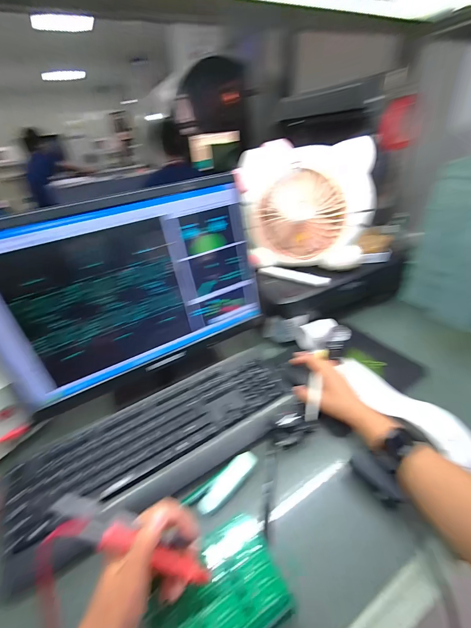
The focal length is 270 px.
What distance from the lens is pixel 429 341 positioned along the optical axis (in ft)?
1.952

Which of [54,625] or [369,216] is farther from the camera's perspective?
[369,216]

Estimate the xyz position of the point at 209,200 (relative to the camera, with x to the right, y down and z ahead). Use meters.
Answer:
(-0.044, -0.191, 0.460)

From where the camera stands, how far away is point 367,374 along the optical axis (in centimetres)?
52.3

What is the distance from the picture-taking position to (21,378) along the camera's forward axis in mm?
406

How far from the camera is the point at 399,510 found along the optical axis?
1.059ft

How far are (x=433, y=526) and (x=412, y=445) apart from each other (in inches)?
3.30

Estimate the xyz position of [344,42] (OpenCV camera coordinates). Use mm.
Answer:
(561, -1400, 1404)

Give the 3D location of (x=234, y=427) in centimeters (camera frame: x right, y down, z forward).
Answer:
(-0.1, 17.8, 42.7)

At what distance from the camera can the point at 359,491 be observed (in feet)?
1.144

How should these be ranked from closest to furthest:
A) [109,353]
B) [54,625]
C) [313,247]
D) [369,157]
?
[54,625] → [109,353] → [369,157] → [313,247]

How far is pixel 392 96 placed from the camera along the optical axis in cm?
70.3

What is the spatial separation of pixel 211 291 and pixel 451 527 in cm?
44.7

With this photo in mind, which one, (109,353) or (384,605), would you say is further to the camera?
(109,353)

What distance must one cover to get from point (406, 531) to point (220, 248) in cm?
46.8

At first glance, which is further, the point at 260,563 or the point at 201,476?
the point at 201,476

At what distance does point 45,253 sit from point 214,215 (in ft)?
1.938

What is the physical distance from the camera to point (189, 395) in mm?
475

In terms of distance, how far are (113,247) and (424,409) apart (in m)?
0.952

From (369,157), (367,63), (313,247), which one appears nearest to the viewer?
(369,157)

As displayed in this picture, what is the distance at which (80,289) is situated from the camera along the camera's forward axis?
0.402 metres

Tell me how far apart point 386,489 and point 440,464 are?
7.0 cm

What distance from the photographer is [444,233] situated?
0.589 meters
